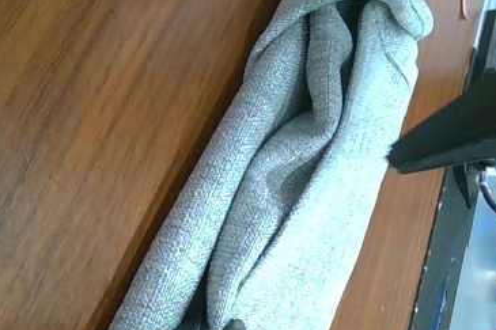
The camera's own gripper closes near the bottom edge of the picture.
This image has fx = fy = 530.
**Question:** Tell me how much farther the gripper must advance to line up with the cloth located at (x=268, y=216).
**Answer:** 0.02 m in the pointing direction.

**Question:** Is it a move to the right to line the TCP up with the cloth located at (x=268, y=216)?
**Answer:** yes

